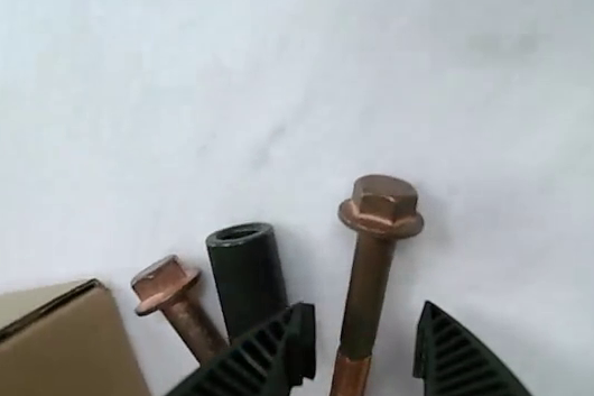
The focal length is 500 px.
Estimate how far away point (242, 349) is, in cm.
11.4
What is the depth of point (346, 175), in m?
0.142
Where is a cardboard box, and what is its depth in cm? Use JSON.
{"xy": [44, 374], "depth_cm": 14.1}
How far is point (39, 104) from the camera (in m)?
0.161
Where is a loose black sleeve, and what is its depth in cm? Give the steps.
Position in the image: (249, 273)
Edges: (217, 287), (282, 271)
Apparent size = sqrt((282 - 217)**2 + (287 - 271)**2) = 67 px
Real size ~ 1.9 cm
Depth = focal length * real size / apparent size = 500 * 1.9 / 67 = 14.2 cm
